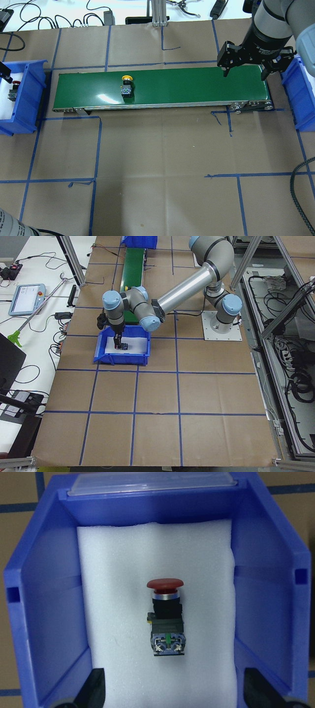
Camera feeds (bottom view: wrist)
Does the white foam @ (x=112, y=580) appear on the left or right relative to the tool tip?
left
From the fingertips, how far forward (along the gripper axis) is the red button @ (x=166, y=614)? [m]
0.077
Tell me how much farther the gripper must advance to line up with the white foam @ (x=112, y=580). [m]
0.103
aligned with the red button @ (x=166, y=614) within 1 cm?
No.
